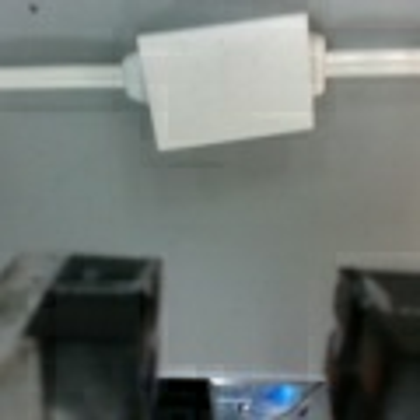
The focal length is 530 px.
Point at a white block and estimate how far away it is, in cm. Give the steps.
Pixel: (222, 82)
Edges: (149, 94), (309, 71)
Apparent span = √((309 − 149)² + (94 − 71)²) = 162 px
Physical span ≈ 4.4 cm
Distance from the camera = focal length × physical span ÷ apparent span = 530 × 4.4 ÷ 162 = 14.4 cm
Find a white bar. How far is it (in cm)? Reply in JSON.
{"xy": [386, 64], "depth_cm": 14.8}
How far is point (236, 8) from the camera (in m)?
0.157
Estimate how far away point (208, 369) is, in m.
0.226
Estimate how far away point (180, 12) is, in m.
0.160
